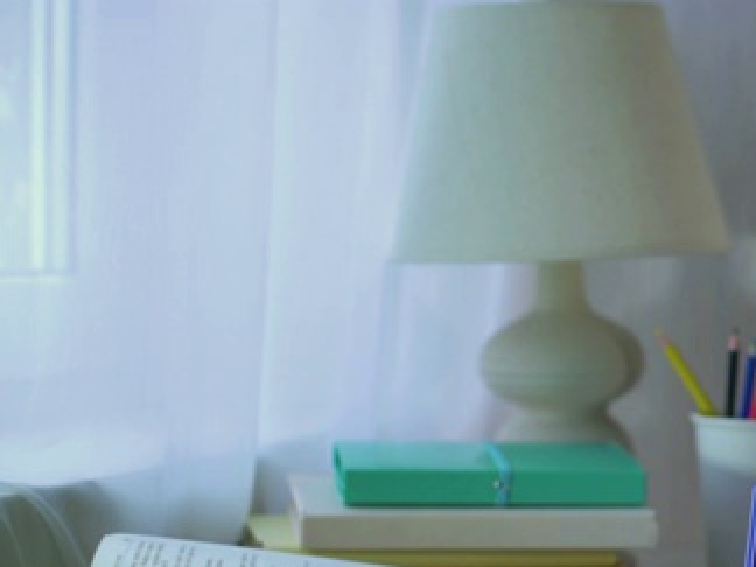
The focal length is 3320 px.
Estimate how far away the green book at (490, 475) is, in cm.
227.5
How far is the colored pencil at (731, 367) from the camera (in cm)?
242.4
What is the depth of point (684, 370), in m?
2.429
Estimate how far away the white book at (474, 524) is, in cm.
224.9
